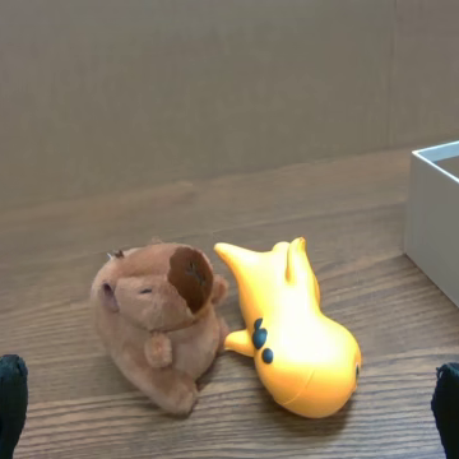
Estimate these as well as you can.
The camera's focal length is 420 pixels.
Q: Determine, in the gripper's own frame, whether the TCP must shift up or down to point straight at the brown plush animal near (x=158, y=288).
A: down
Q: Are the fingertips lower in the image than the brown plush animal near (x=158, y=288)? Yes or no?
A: Yes
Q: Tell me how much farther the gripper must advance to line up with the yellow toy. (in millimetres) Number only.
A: 114
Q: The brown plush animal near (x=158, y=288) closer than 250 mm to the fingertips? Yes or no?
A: Yes
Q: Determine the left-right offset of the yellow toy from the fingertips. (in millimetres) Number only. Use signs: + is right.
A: 38
